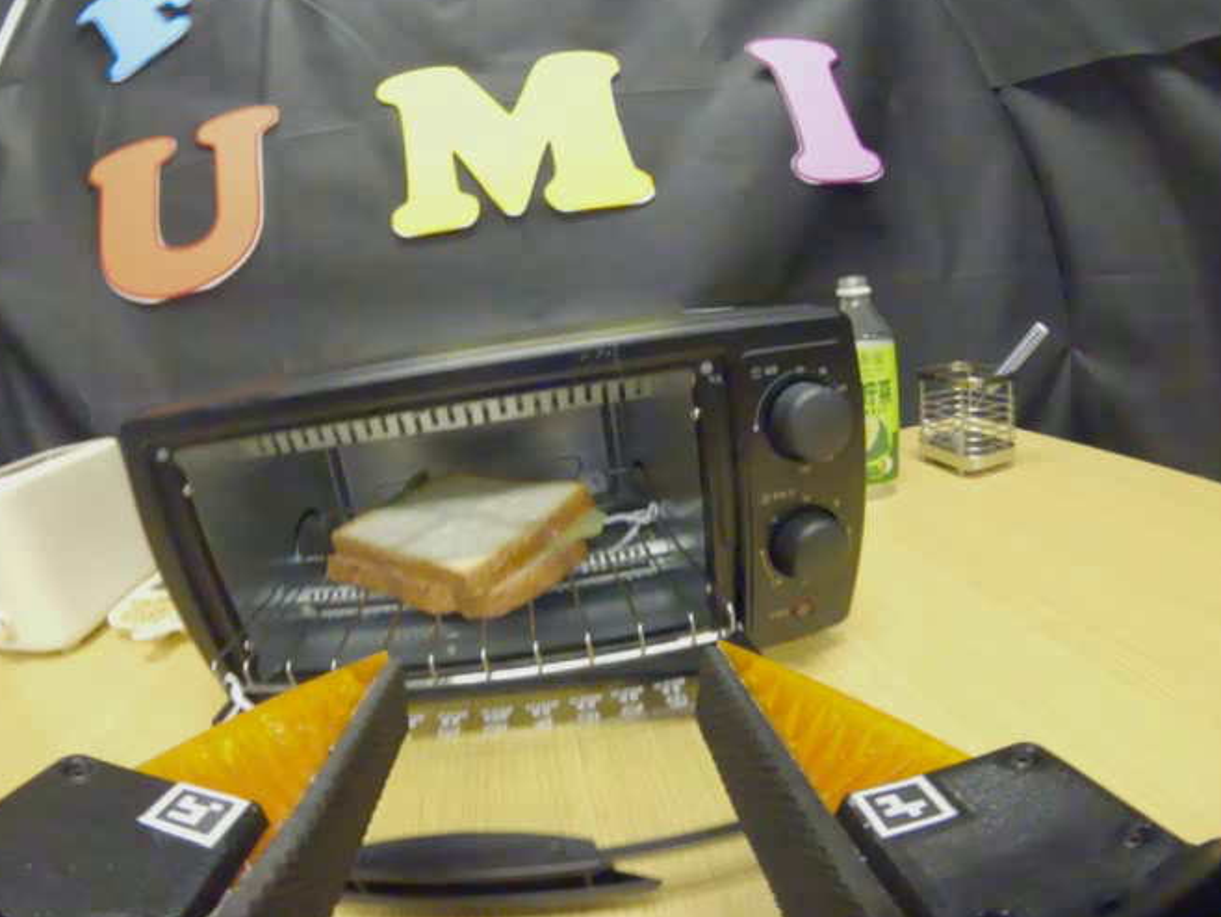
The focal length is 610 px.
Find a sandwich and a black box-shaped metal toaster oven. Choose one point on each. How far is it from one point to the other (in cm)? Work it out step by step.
Sandwich: at (474, 541), depth ≈ 25.8 cm
Black box-shaped metal toaster oven: at (689, 411), depth ≈ 24.7 cm
Offset in the image plane ≈ 11.1 cm
Depth offset = 25.8 − 24.7 = 1.1 cm
Total distance = √(offset in the image plane² + depth offset²) = √(11.1² + 1.1²) = 11.2 cm
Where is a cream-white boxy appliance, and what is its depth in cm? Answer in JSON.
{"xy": [38, 526], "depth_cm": 34.0}
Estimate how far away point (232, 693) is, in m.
0.24
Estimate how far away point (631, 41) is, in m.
0.70
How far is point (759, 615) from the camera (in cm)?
25.4
